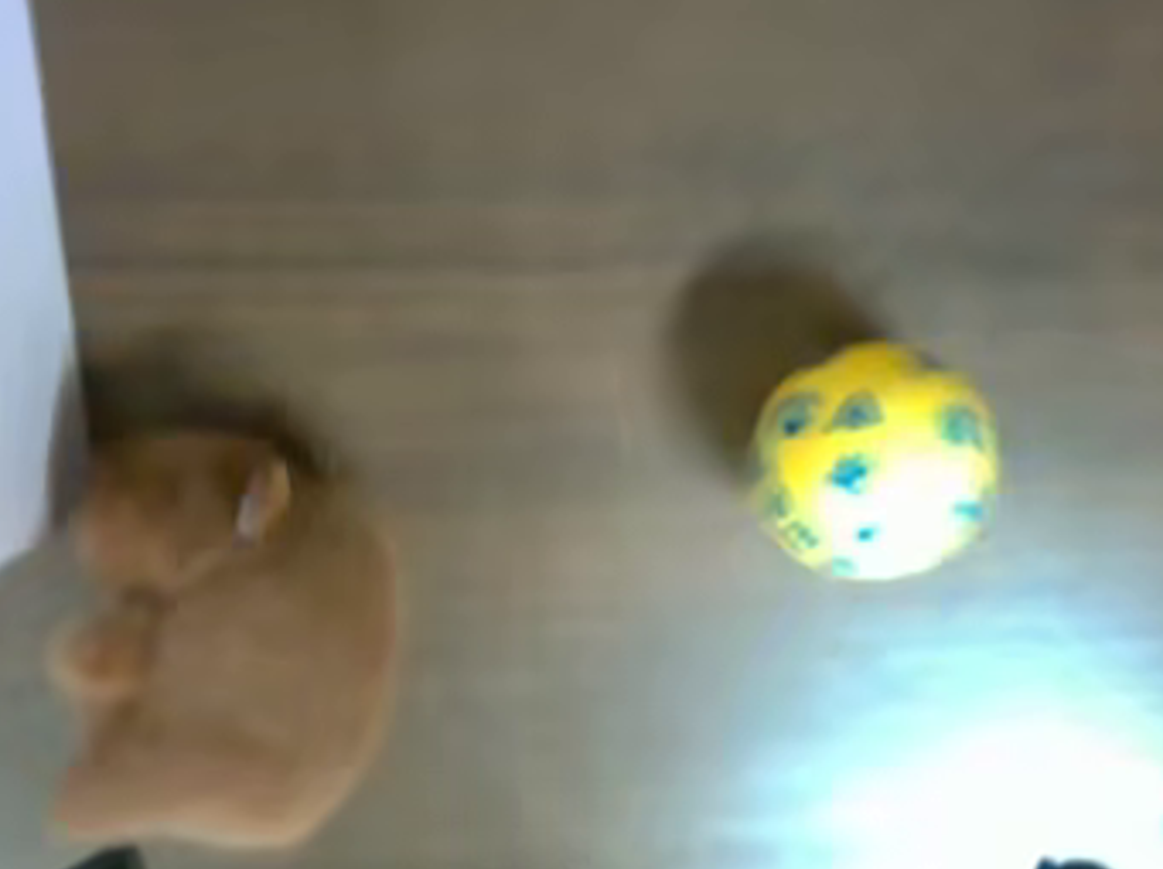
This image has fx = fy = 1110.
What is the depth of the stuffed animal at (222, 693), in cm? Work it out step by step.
Physical size ≈ 10.7 cm
Edges: (215, 842), (236, 437)
Size in pixels = √((236 − 215)² + (842 − 437)²) = 406 px
Depth = focal length × physical size ÷ size in pixels = 1110 × 10.7 ÷ 406 = 29.3 cm
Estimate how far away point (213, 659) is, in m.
0.270
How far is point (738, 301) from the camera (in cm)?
33.6
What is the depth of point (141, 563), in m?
0.271
